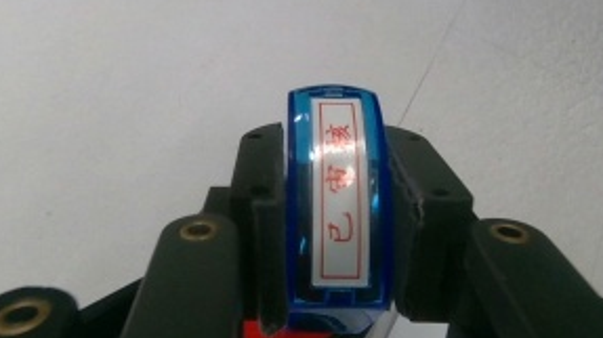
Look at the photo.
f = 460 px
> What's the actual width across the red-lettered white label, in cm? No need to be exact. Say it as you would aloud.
one centimetre
